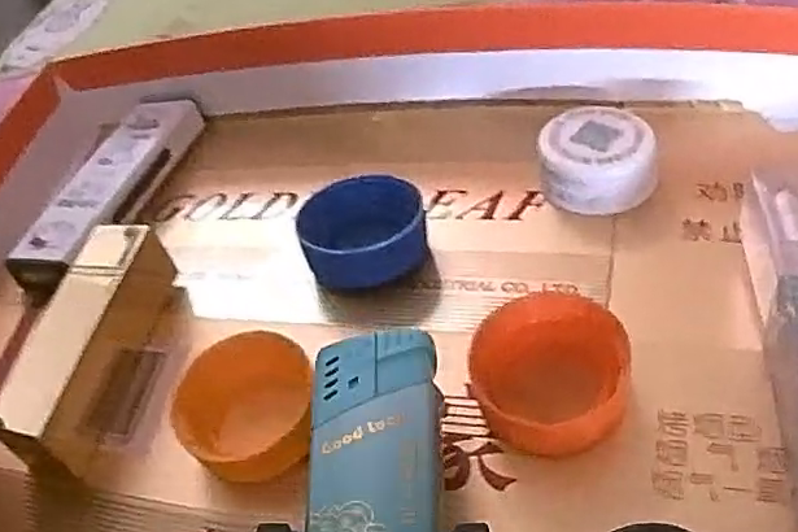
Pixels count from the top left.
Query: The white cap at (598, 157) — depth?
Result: about 18.0 centimeters
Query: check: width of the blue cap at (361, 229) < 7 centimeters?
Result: yep
